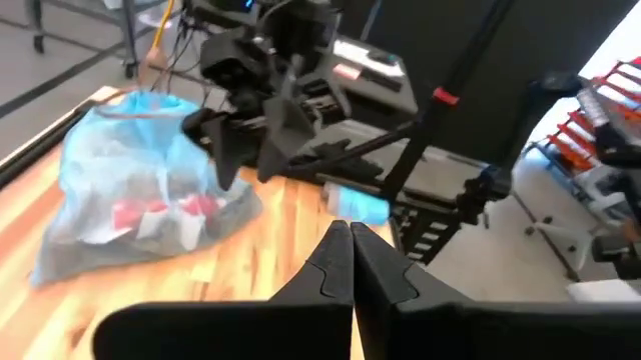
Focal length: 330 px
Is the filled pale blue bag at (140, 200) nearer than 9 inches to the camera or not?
nope
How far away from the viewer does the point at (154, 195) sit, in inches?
20.2 inches
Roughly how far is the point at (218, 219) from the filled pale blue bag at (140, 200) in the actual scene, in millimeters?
125 millimeters
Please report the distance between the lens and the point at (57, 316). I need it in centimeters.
41.5 centimeters
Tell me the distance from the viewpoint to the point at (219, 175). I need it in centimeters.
31.4 centimeters
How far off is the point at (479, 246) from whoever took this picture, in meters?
2.190 meters
